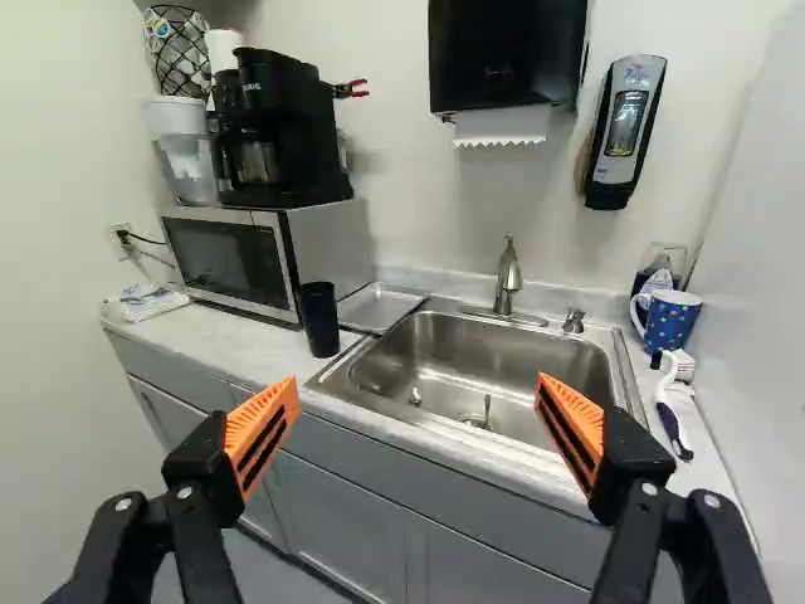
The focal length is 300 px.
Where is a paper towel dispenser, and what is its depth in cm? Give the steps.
Position in the image: (505, 53)
Endpoints: (430, 57), (585, 57)
Span in the image = 585 − 430 = 155 px
Real span ≈ 27.8 cm
Depth = focal length × real span / span in the image = 300 × 27.8 / 155 = 53.8 cm
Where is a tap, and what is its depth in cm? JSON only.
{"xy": [510, 277], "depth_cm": 62.6}
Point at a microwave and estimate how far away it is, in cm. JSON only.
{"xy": [247, 261], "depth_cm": 74.1}
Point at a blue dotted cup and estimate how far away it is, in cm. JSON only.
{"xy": [674, 308], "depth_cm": 59.1}
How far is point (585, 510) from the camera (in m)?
0.383
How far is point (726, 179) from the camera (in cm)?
57.0
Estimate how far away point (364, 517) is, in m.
0.609
